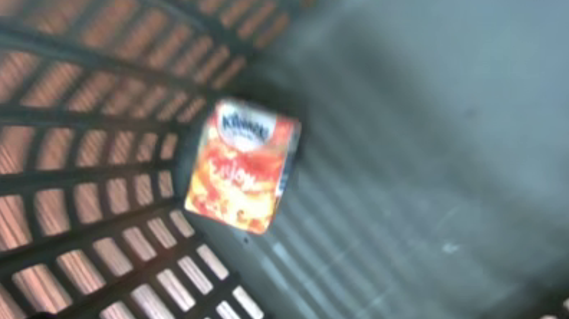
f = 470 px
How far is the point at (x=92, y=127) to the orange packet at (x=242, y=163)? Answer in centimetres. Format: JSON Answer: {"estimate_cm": 9.1}
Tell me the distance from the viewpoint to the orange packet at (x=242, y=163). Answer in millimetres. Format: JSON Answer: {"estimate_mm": 290}
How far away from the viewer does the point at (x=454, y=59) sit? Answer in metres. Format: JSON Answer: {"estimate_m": 0.283}
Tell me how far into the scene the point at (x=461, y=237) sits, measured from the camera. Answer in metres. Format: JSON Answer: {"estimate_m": 0.288}
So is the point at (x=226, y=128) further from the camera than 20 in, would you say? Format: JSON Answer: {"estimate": false}
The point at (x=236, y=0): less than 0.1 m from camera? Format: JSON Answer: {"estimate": false}
